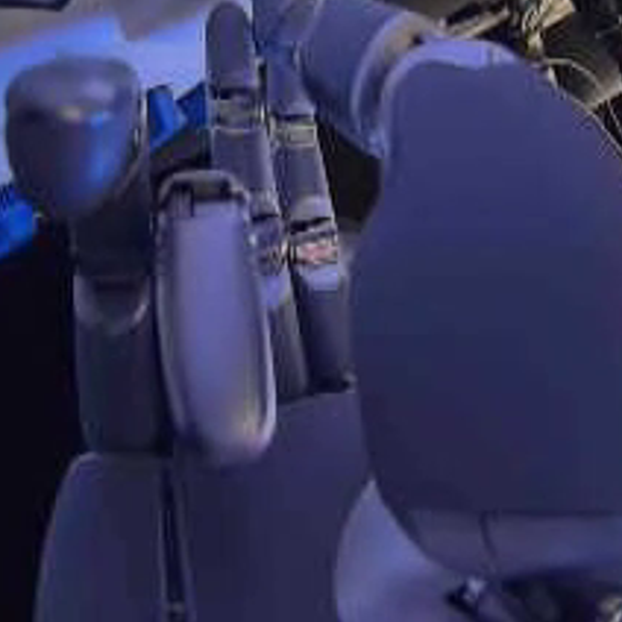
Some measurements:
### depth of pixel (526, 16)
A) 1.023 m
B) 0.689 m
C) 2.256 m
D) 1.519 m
A) 1.023 m

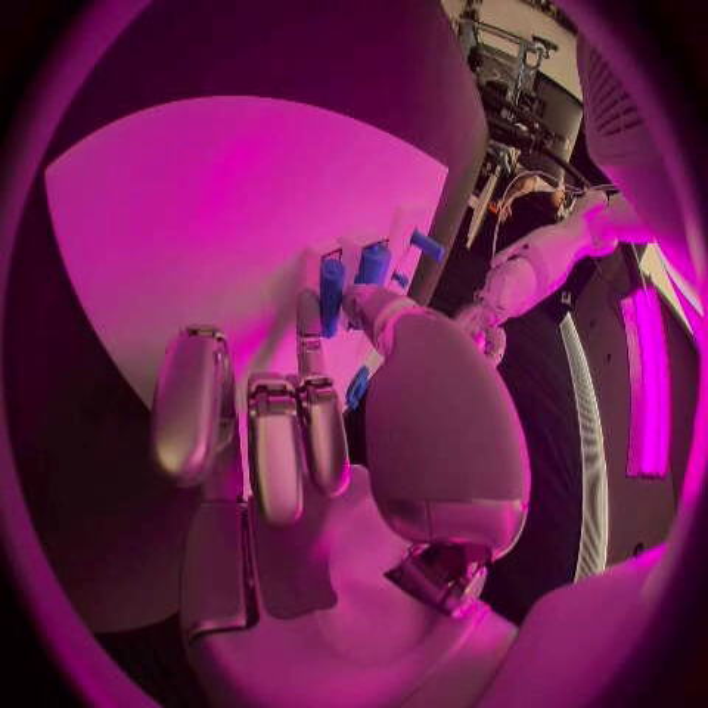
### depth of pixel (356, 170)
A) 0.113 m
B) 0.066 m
A) 0.113 m

